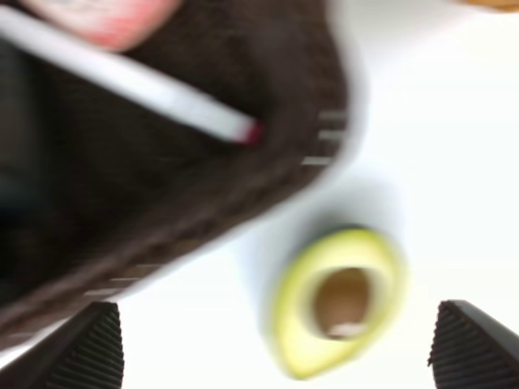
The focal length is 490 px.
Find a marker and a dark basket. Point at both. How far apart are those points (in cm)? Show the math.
Marker: at (138, 83), depth ≈ 24.2 cm
Dark basket: at (147, 188), depth ≈ 25.5 cm
Offset across the image ≈ 5.1 cm
Depth offset = 25.5 - 24.2 = 1.3 cm
Distance = √(offset across the image² + depth offset²) = √(5.1² + 1.3²) = 5.3 cm
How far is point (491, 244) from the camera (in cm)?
27.3
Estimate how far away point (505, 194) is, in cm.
26.7
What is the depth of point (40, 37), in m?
0.238
